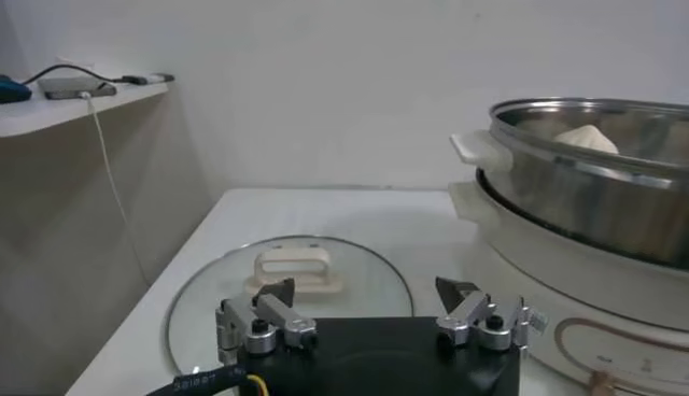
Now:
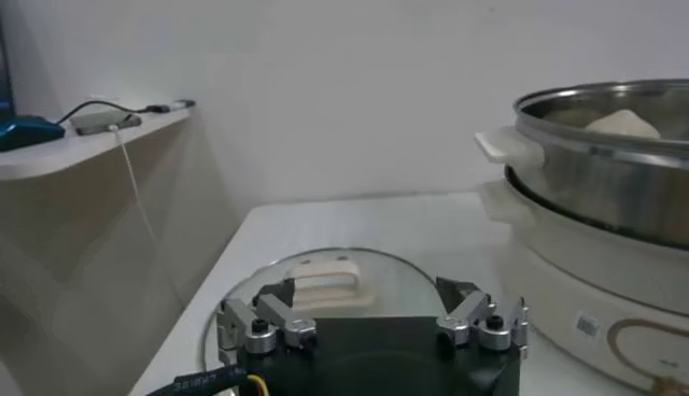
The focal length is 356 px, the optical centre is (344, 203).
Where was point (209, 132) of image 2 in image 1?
[187, 109]
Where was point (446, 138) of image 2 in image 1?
[424, 136]
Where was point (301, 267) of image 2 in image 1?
[273, 252]
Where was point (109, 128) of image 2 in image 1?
[81, 95]
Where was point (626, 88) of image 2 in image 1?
[592, 105]
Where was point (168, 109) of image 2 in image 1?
[145, 81]
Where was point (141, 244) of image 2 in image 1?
[107, 218]
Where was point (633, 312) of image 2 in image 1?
[578, 311]
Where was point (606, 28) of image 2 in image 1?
[581, 45]
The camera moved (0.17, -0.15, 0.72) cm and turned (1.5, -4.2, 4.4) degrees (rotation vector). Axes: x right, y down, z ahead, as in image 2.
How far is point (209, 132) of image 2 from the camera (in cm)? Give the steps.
In image 1: (187, 109)
Lens distortion: small
With the camera's turn undone = (187, 109) rotated by (-1.5, 4.2, -4.4) degrees = (212, 132)
Shift in x = 212 - 209 = 3 px, too small to triangulate
Estimated depth ≈ 69.8 cm
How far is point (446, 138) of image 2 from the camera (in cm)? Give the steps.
In image 1: (424, 136)
Lens distortion: small
With the camera's turn undone = (424, 136) rotated by (-1.5, 4.2, -4.4) degrees = (446, 137)
Shift in y = 137 - 138 = -1 px, too small to triangulate
Estimated depth ≈ 67.2 cm
